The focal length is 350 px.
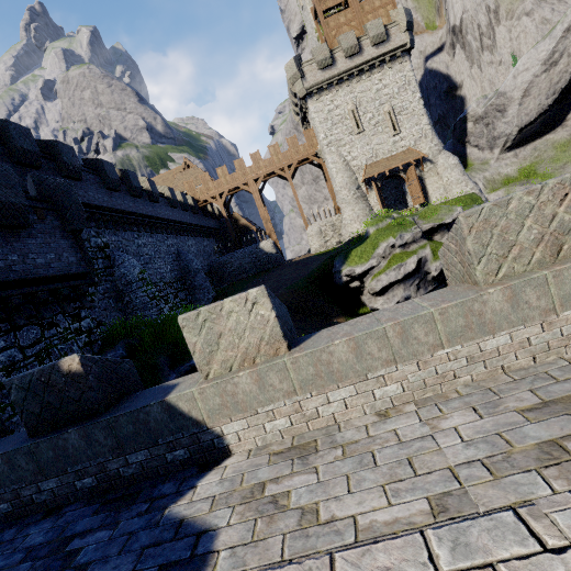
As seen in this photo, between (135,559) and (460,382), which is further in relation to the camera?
(460,382)

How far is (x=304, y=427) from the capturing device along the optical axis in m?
4.64

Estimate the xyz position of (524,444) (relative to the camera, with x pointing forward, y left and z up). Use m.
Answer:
(3.11, -2.13, -1.42)

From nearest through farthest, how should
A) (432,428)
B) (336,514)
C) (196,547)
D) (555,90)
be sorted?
(336,514) < (196,547) < (432,428) < (555,90)

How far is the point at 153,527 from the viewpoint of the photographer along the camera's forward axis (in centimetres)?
375

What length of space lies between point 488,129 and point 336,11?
19155 millimetres

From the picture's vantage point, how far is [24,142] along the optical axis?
1578 cm

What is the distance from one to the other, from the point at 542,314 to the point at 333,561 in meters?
4.10

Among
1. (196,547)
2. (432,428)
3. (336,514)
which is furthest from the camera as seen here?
(432,428)

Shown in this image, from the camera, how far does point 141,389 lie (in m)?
6.25

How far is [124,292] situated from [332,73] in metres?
27.3

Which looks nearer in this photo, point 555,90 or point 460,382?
point 460,382

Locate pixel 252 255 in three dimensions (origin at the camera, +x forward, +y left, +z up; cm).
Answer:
(3840, 367, 321)

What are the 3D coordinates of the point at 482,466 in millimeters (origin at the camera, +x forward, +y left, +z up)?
(2995, -1699, -1563)

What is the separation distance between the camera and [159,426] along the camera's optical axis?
480cm

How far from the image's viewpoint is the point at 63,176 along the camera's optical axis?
18.3m

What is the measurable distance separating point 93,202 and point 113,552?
67.5 feet

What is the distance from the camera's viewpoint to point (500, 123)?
36.4 metres

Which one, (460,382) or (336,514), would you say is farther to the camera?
(460,382)

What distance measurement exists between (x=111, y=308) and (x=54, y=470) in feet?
50.8

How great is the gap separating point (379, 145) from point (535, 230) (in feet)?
107

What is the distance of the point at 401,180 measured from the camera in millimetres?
35535

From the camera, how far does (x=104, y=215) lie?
21.4 m
